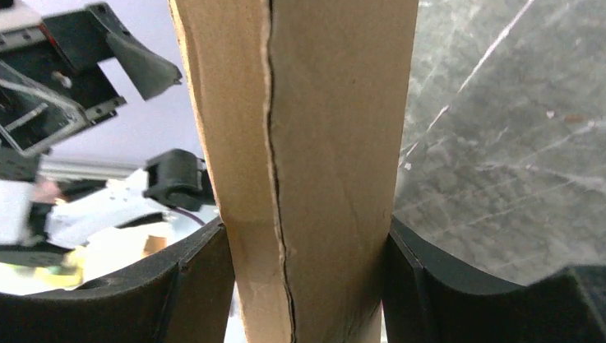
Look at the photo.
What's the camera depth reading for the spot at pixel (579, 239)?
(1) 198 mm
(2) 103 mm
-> 1
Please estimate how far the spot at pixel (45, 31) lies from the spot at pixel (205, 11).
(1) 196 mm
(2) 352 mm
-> 2
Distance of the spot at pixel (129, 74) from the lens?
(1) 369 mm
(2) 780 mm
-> 1
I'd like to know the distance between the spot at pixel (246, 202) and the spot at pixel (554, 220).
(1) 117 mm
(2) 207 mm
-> 2
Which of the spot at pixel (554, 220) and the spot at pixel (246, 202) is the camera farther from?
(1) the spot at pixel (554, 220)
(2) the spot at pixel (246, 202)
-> 1
